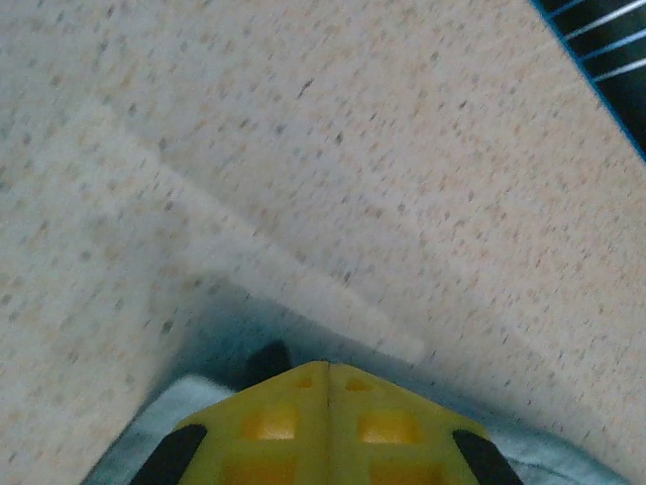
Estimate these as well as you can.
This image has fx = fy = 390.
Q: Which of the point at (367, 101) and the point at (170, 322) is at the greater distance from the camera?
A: The point at (367, 101)
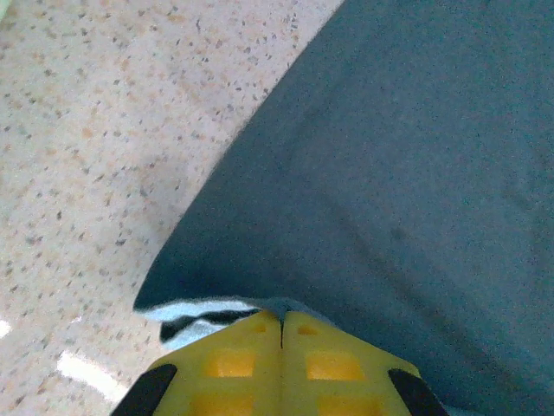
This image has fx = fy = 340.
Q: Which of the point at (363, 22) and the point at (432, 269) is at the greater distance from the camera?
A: The point at (432, 269)
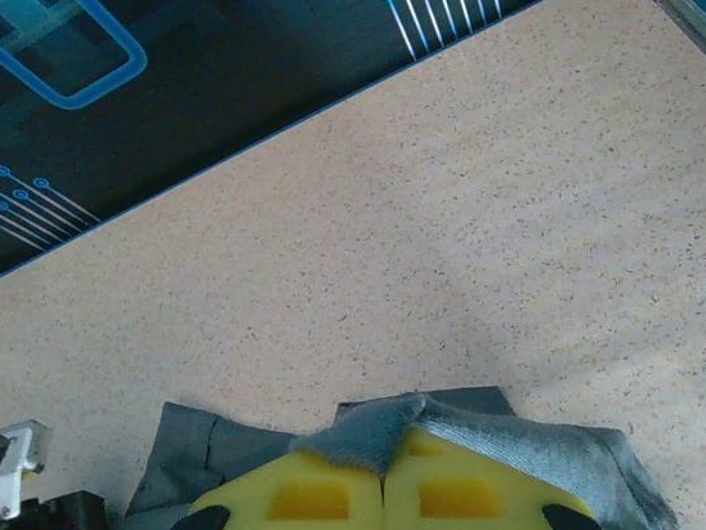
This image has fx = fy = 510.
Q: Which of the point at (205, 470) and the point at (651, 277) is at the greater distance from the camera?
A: The point at (205, 470)
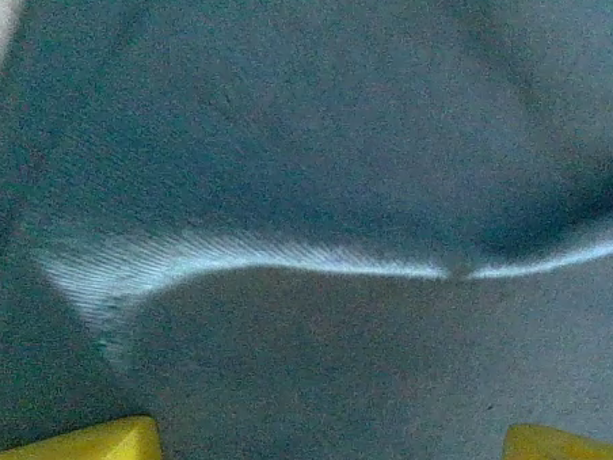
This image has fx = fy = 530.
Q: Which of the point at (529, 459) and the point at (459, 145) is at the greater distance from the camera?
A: The point at (459, 145)
